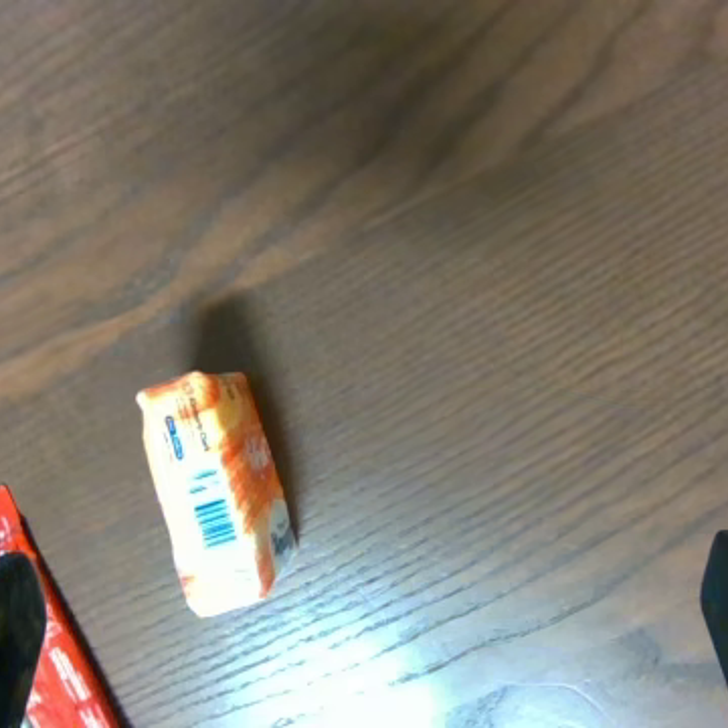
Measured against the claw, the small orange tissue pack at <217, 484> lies left.
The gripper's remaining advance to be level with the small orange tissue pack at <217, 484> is 9.7 centimeters.
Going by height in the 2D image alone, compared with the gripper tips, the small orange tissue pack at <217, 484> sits higher.
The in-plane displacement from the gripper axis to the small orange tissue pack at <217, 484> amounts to 4.4 centimeters left and 4.8 centimeters down.
